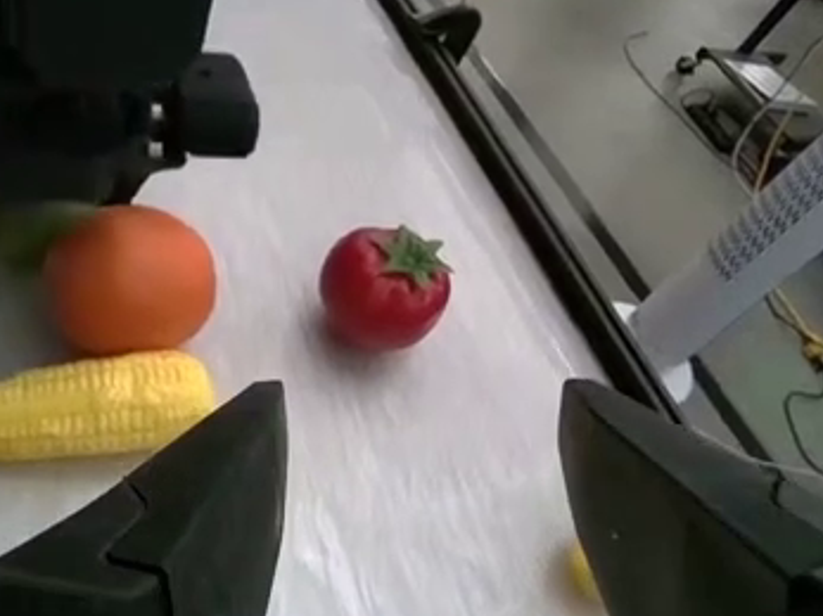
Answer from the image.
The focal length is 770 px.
For grasp planning: is the width of the tomato @ [385, 283] less than 3 cm?
no

In camera terms, the target is the tomato @ [385, 283]: what left/right, up/down and forward/back move should the yellow corn cob @ [117, 403] make to get there? [cm]
right by 11.4, up by 5.0, forward by 8.6

